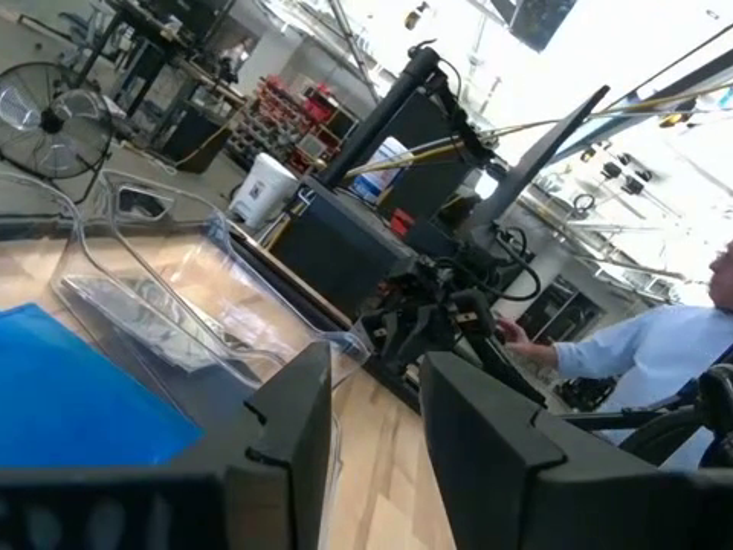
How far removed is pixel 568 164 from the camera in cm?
422.5

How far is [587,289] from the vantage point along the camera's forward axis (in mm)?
4206

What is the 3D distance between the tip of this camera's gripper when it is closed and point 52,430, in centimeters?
22.0

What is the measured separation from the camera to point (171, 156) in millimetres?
3137

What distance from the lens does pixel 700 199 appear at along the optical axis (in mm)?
4066

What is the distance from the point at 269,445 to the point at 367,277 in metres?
0.779

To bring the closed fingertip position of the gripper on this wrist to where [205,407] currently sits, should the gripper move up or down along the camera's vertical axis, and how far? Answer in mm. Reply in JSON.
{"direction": "down", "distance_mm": 78}

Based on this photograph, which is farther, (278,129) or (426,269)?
(278,129)

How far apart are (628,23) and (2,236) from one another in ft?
12.578

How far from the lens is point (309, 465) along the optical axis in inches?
2.66

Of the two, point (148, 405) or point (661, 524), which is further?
point (148, 405)

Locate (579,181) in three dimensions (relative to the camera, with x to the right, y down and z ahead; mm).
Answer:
(1766, -782, 4234)

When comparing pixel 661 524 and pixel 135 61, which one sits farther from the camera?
pixel 135 61

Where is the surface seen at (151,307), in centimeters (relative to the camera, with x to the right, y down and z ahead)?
(-18.4, 2.8, 41.1)

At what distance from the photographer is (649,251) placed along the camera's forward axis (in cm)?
418.4

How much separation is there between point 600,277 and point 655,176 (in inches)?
35.55

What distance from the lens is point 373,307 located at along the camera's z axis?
2.356ft

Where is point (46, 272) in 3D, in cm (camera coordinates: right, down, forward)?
(-24.3, -0.2, 35.8)

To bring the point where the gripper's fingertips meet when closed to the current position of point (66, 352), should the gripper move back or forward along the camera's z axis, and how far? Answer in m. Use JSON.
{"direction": "forward", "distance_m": 0.183}

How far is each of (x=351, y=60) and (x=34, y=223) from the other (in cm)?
383.7

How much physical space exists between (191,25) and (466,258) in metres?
2.684

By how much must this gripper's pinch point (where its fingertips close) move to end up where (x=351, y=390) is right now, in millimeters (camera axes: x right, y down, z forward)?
(-20, 107, 434)

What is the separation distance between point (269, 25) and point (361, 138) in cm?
324.1

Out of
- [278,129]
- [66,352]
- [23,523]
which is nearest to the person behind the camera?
[23,523]

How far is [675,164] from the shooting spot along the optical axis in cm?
405.4

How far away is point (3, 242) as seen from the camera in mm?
353

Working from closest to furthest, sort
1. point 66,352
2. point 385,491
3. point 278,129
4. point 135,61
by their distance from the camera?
point 66,352 → point 385,491 → point 135,61 → point 278,129
